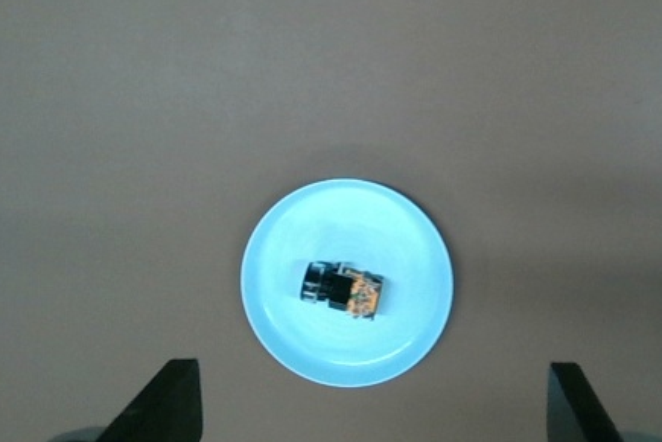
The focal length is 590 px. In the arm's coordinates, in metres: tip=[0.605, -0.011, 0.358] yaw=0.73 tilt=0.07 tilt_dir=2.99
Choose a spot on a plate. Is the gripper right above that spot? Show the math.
Plate: pixel (407, 241)
Where the gripper would land: (417, 227)
Error right in the image ≈ -0.009 m
Error up in the image ≈ -0.013 m
Image right, in the arm's axes = (cos(yaw), sin(yaw)) = (cos(0.73), sin(0.73)) = (0.745, 0.667)
Image up, in the arm's axes = (-sin(yaw), cos(yaw)) = (-0.667, 0.745)
Move = error right × image right + error up × image up = -0.009 × (0.745, 0.667) + (-0.013) × (-0.667, 0.745) = (0.002, -0.016) m
Target = tip + move = (0.605, -0.011) + (0.002, -0.016) = (0.607, -0.027) m
Length of the move = √(0.002² + (-0.016)²) = 0.016 m
Lined up (within 0.02 m)? 0.016 < 0.02, so yes
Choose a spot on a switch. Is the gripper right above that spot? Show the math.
Switch: pixel (343, 291)
Where the gripper would land: (417, 227)
Error right in the image ≈ -0.064 m
Error up in the image ≈ -0.052 m
Image right, in the arm's axes = (cos(yaw), sin(yaw)) = (cos(0.73), sin(0.73)) = (0.745, 0.667)
Image up, in the arm's axes = (-sin(yaw), cos(yaw)) = (-0.667, 0.745)
Move = error right × image right + error up × image up = -0.064 × (0.745, 0.667) + (-0.052) × (-0.667, 0.745) = (-0.013, -0.081) m
Target = tip + move = (0.605, -0.011) + (-0.013, -0.081) = (0.592, -0.092) m
Length of the move = √((-0.013)² + (-0.081)²) = 0.082 m
Lined up (within 0.02 m)? 0.082 ≥ 0.02, so no
